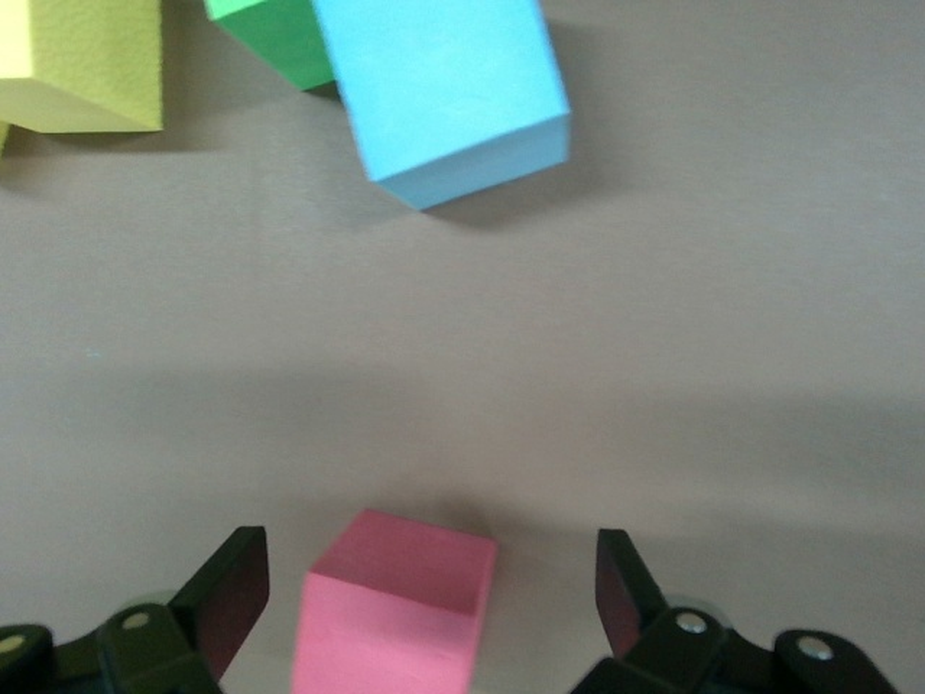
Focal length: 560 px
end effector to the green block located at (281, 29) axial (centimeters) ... 3
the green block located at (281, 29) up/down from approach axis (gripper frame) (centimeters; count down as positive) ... -17
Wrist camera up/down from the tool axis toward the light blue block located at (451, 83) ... up
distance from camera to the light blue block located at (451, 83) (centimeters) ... 16
